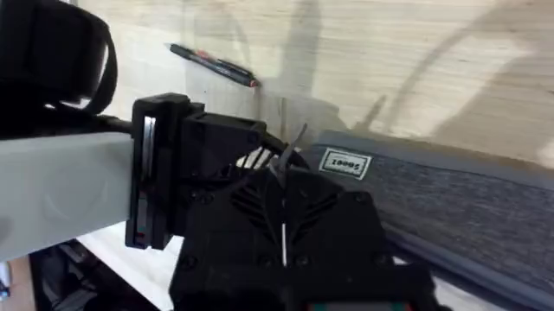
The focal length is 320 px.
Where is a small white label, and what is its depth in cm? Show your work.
Position in the image: (347, 163)
Edges: (323, 158), (367, 168)
Size in pixels = √((367 - 323)² + (168 - 158)²) = 45 px
Physical size ≈ 3.4 cm
Distance from the camera = focal length · physical size / size in pixels = 320 · 3.4 / 45 = 24.2 cm
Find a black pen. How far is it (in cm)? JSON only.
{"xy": [222, 67], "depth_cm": 33.9}
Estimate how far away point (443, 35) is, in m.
0.227
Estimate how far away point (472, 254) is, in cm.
17.0
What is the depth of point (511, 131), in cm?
21.5
